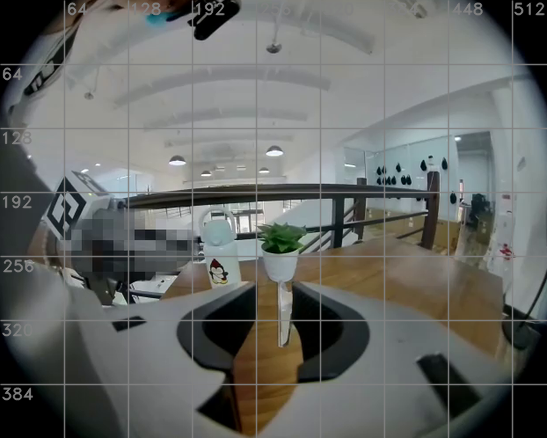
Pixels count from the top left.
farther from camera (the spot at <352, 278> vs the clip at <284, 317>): spot at <352, 278>
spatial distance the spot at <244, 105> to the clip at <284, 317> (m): 4.597
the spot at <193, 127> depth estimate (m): 3.633
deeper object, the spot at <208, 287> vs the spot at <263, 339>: spot at <208, 287>
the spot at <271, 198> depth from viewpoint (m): 0.613
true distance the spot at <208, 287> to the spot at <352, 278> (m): 0.419
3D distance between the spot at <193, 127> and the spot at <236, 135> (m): 1.597
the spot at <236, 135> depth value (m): 4.405
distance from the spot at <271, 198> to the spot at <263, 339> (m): 0.526
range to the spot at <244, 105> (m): 3.071
